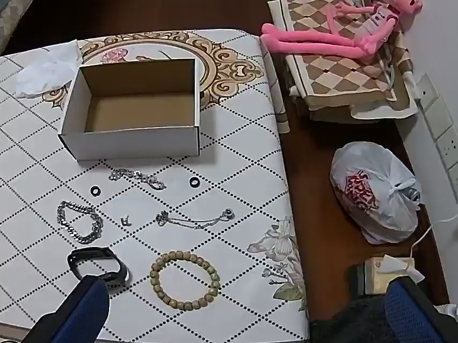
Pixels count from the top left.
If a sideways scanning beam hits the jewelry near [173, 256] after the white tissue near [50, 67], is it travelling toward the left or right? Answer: Right
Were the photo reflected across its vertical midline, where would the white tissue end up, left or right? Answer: Right
